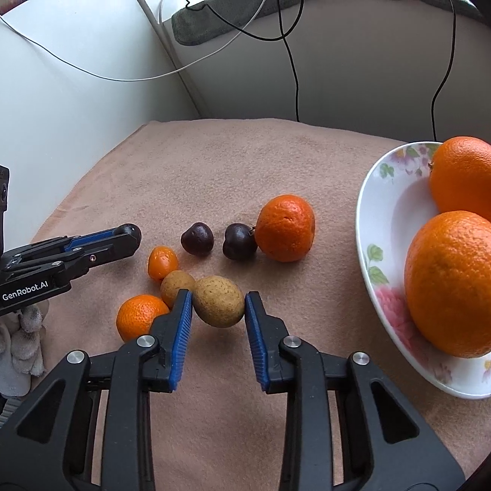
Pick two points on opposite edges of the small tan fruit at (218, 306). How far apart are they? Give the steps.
Actual size ≈ 2.7 cm
Edge pixels: (218, 276), (218, 327)
Size in the image = 327 - 276 = 51 px
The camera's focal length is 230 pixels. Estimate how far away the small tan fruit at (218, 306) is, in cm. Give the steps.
Distance from the camera = focal length * actual size / size in the image = 230 * 2.7 / 51 = 12.2 cm
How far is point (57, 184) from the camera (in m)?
0.325
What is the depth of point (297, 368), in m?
0.063
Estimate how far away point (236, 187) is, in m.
0.205
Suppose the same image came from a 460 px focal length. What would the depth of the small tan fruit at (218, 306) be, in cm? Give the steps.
Distance from the camera = focal length * actual size / size in the image = 460 * 2.7 / 51 = 24.4 cm
